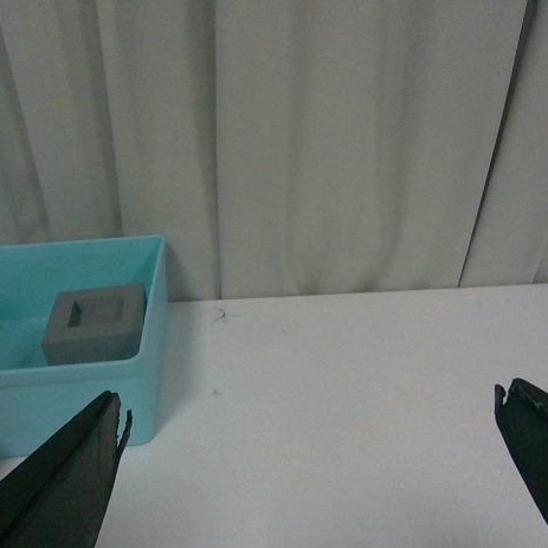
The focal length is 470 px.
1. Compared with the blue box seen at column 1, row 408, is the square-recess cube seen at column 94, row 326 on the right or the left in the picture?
right
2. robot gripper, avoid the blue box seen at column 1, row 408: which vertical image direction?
up
